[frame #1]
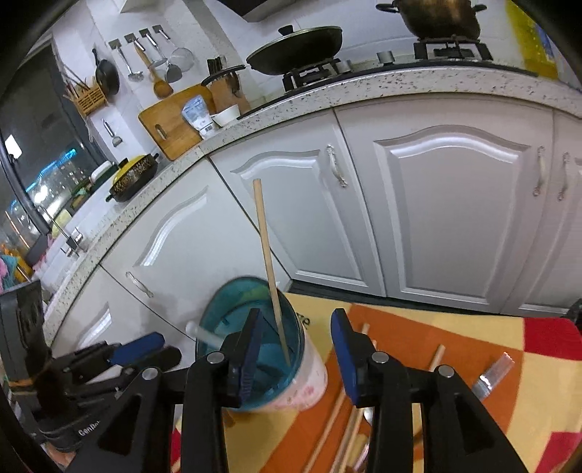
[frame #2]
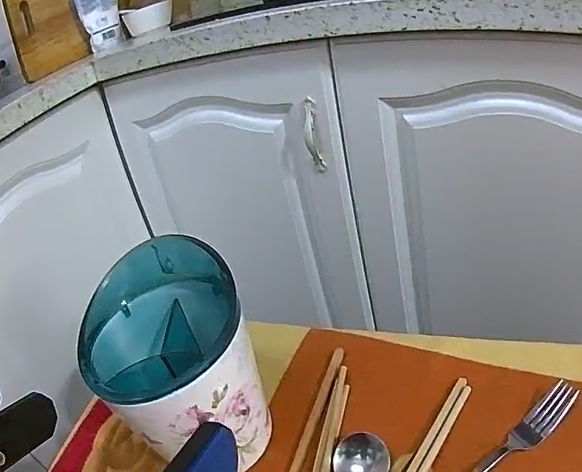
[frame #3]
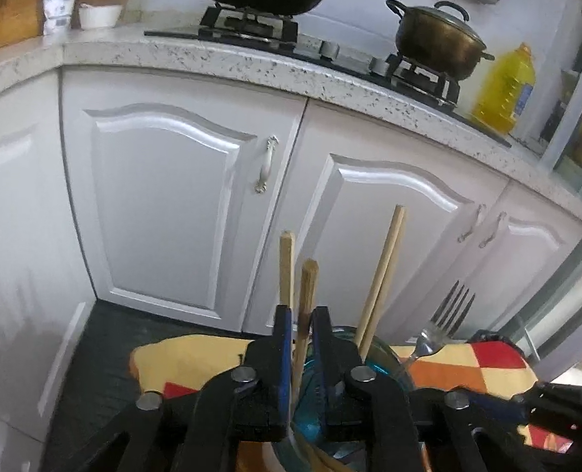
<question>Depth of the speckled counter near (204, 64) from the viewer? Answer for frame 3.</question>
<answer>Around 14.8 inches.</answer>
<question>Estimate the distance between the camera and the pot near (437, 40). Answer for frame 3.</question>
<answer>Around 21.0 inches.</answer>
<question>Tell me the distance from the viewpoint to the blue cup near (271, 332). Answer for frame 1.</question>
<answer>Around 9.2 inches.</answer>
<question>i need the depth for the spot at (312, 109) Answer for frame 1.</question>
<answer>Around 14.1 inches.</answer>
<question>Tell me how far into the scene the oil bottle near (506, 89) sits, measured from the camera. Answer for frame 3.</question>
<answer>Around 29.7 inches.</answer>
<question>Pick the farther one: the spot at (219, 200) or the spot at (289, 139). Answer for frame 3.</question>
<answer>The spot at (219, 200).</answer>
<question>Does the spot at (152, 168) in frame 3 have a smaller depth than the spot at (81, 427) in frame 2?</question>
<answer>No.</answer>
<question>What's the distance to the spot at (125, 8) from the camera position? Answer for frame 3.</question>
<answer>Around 24.0 inches.</answer>
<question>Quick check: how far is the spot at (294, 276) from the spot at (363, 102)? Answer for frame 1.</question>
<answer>Around 31.5 inches.</answer>
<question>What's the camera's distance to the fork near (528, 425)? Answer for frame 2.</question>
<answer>Around 11.5 inches.</answer>
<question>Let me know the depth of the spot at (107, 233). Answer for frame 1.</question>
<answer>Around 16.3 inches.</answer>
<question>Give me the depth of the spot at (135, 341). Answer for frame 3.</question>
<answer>Around 29.5 inches.</answer>
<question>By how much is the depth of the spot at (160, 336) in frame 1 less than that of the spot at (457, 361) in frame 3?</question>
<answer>8.0 inches.</answer>
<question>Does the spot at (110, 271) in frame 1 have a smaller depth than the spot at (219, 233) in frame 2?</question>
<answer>Yes.</answer>
